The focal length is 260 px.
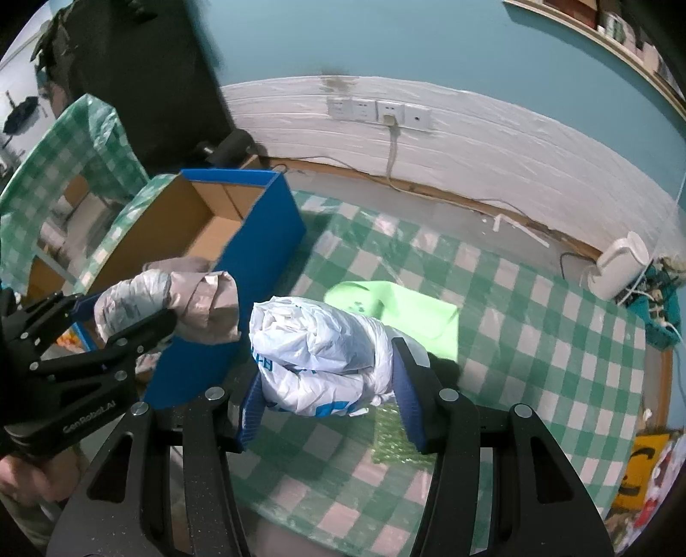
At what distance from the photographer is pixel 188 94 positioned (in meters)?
0.720

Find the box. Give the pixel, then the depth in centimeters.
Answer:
[257,223], 27.2 centimeters

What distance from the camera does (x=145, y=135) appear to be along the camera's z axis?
655 millimetres

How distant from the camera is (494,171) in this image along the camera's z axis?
26.28 inches

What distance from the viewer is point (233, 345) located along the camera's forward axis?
287 millimetres

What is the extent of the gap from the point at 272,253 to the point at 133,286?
0.606ft

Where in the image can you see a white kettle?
(621,265)

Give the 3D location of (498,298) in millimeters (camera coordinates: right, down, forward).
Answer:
(211, 27, 287)

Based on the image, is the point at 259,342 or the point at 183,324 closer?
the point at 259,342

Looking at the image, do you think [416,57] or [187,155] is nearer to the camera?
[416,57]

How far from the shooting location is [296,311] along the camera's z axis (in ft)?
0.339

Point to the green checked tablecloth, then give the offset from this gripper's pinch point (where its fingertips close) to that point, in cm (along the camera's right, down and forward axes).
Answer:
[536,342], offset (25.7, 4.7, 12.5)

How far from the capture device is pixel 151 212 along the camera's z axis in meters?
0.343

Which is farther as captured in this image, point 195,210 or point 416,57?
point 416,57

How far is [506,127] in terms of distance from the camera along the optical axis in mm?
528

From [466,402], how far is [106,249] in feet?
2.409

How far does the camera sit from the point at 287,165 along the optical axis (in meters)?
1.080

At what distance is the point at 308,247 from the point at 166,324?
233 millimetres

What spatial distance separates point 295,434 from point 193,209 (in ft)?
1.297

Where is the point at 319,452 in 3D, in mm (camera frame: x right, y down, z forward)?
(-14, 184, 234)
